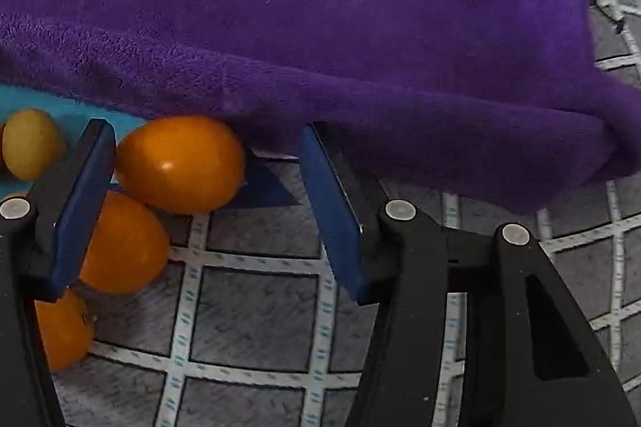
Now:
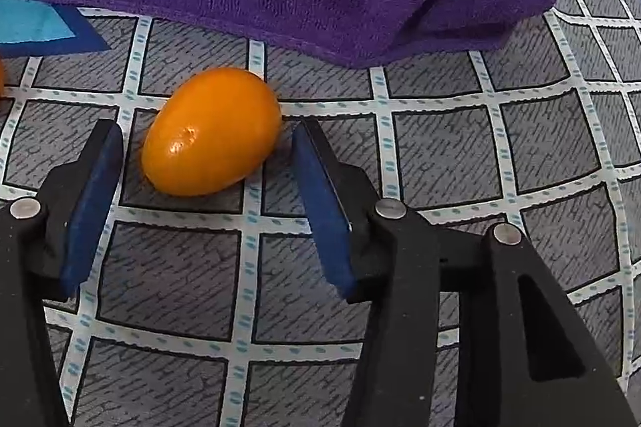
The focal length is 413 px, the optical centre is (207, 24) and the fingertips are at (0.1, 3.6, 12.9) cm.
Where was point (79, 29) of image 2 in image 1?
[254, 175]
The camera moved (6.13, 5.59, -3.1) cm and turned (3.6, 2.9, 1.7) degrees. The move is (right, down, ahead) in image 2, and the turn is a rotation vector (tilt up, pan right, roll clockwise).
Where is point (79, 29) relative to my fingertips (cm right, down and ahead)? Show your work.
Same point in image 1: (254, 175)
Lens distortion: small
Without the rotation = (254, 175) rotated by (-3.6, -2.9, -1.7) degrees = (239, 203)
Disparity in y = 203 − 29 = 174 px
Pixels from centre = 203 − 24 = 179 px
Depth = (focal length × move down − pixels from centre × move ahead) / disparity = (413 × 5.59 − 179 × (-3.1)) / 174 = (2308.67 − (-554.9)) / 174 = 2863.57 / 174 = 16.5 cm
Right of the camera ≈ -5.3 cm
Down from the camera ≈ 0.2 cm
From the fingertips = (right, down, depth) − fingertips = (-5.3, 0.2, 16.5) − (0.1, 3.6, 12.9) = (-5.4, -3.4, 3.6) cm
Is that point where the fingertips would close? no
